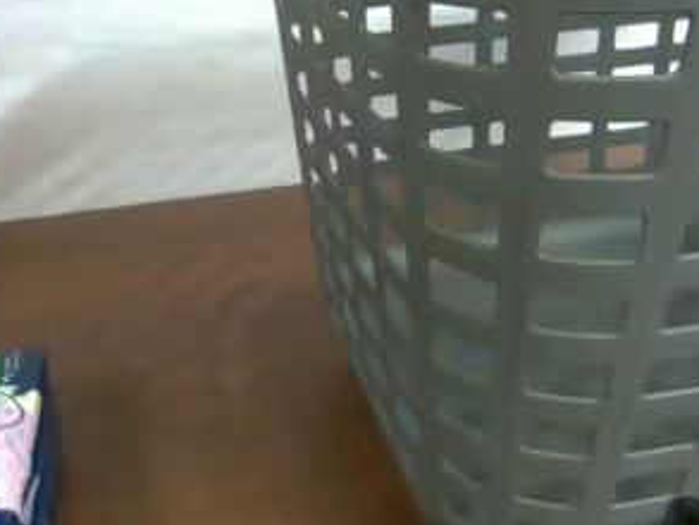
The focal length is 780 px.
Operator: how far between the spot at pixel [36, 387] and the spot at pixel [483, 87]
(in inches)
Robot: Estimated: 9.1 inches.
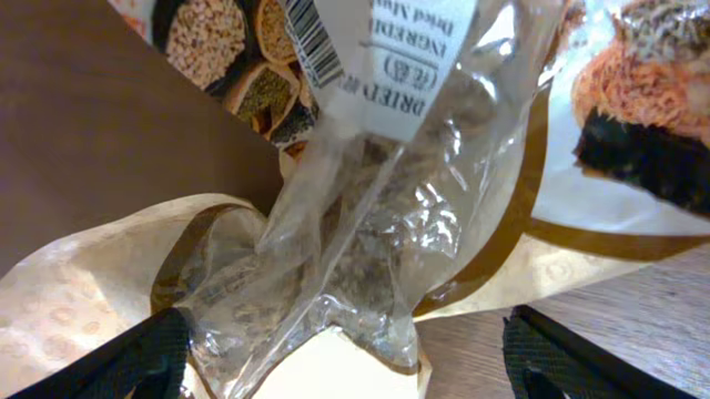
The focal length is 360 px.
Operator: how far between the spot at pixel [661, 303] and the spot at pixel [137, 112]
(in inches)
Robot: Estimated: 8.0 inches.
